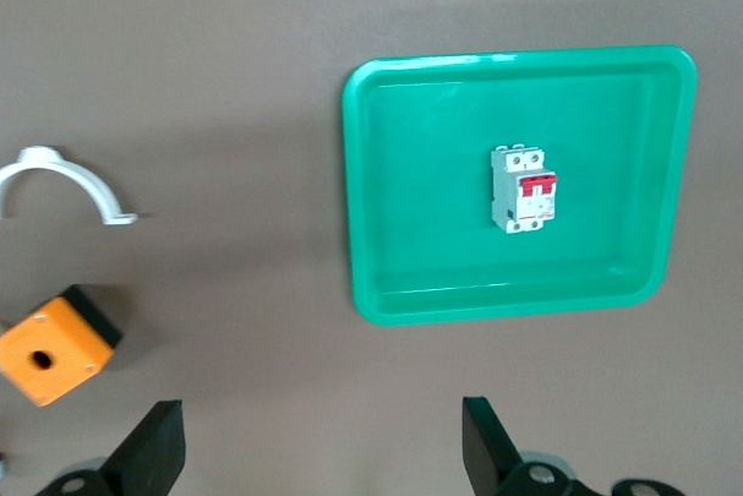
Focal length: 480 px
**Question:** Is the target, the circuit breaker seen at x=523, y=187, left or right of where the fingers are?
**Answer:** right

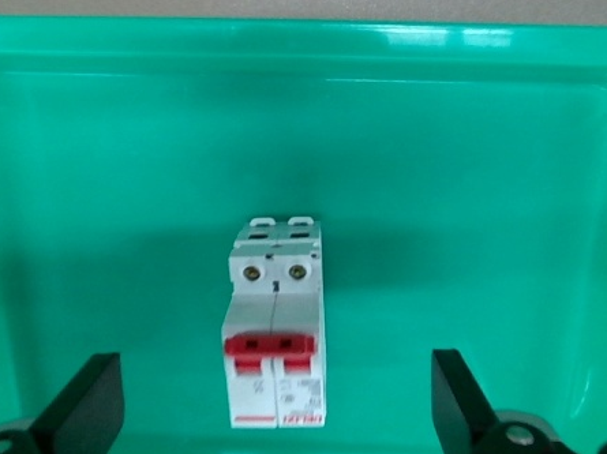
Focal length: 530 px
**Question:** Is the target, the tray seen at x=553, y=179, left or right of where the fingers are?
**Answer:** right

